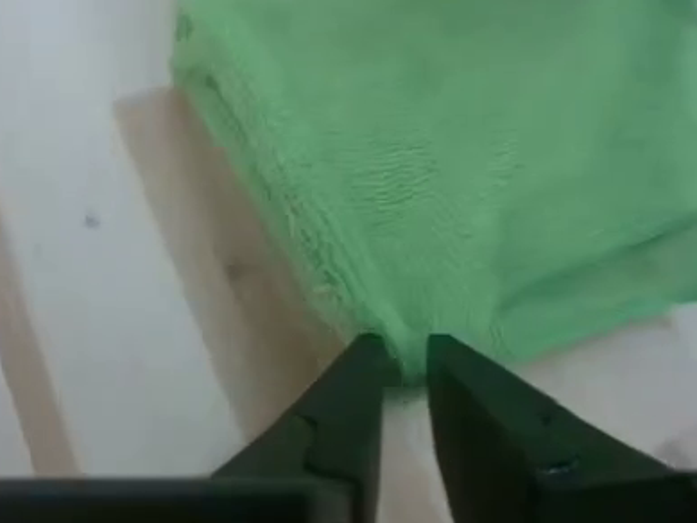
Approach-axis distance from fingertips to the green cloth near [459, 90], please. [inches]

2.2

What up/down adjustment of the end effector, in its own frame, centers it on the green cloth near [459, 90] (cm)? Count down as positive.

-4.3

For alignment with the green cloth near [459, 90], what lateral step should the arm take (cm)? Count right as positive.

1.7

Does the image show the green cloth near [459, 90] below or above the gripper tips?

above

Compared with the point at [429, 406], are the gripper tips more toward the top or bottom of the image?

top

